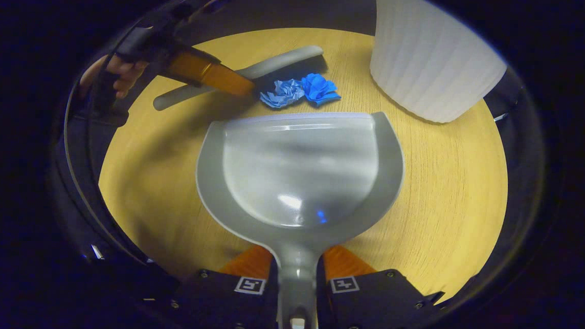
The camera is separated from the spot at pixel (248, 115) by 22 centimetres.
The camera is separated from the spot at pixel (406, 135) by 17 centimetres.
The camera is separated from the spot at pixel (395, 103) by 19 centimetres.
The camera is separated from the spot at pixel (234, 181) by 17 centimetres.
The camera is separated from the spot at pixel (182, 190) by 19 centimetres.
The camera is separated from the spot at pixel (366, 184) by 15 centimetres.
